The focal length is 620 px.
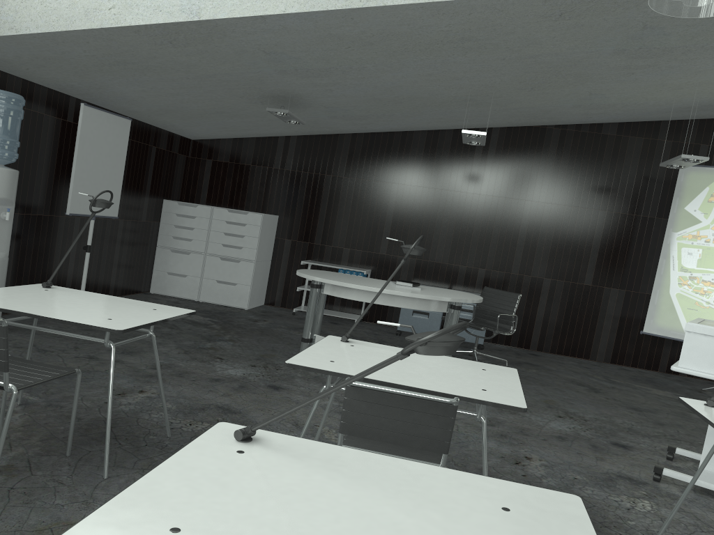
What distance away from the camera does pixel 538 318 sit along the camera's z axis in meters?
7.37

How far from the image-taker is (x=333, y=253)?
779 cm

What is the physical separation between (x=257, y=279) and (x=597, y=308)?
13.3ft

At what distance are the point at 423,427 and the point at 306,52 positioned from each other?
321 centimetres

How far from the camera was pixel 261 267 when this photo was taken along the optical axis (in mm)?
7609

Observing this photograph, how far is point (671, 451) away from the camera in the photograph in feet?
12.9

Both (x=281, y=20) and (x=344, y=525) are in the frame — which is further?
(x=281, y=20)

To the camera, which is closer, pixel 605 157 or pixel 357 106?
pixel 357 106

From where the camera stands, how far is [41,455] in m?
2.74

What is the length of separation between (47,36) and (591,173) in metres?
5.71

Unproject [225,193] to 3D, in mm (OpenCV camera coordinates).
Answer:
(-1704, -963, 8015)

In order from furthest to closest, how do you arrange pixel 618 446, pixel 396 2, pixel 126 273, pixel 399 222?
pixel 399 222 → pixel 126 273 → pixel 618 446 → pixel 396 2

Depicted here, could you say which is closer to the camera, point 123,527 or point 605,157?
point 123,527

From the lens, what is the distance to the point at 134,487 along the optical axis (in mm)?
1177

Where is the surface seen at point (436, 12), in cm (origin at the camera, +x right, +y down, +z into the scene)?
(47, -153, 370)

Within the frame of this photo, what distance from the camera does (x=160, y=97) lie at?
5.77m

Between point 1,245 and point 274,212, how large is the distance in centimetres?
375

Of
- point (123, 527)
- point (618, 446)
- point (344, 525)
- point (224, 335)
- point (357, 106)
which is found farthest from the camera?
point (357, 106)

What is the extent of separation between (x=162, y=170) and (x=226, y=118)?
1.28 meters

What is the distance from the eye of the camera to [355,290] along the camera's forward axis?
16.0ft

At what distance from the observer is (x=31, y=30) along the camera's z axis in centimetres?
399

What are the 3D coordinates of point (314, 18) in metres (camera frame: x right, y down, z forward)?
(-0.26, -1.52, 3.78)

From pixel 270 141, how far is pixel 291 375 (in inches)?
160
